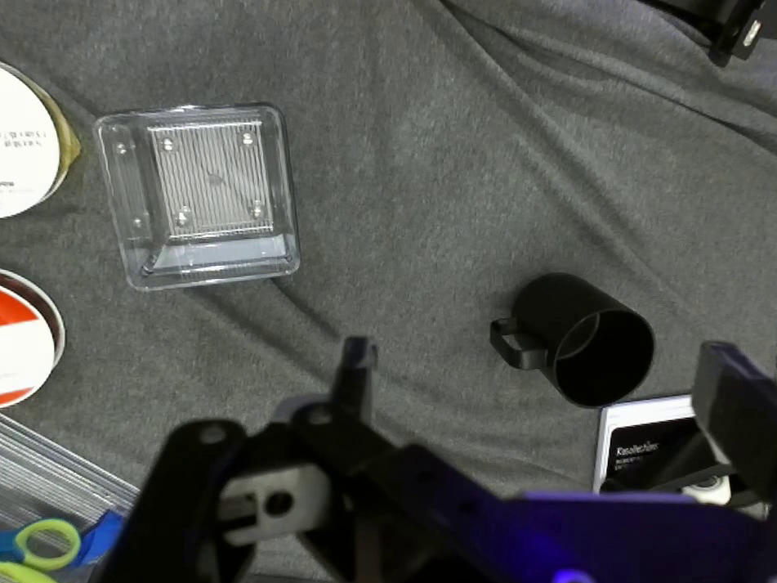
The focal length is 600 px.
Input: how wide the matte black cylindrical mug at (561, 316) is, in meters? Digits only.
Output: 0.083
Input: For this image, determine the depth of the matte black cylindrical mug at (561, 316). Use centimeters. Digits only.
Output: 46.8
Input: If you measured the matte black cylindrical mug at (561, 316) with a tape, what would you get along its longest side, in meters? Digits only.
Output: 0.126
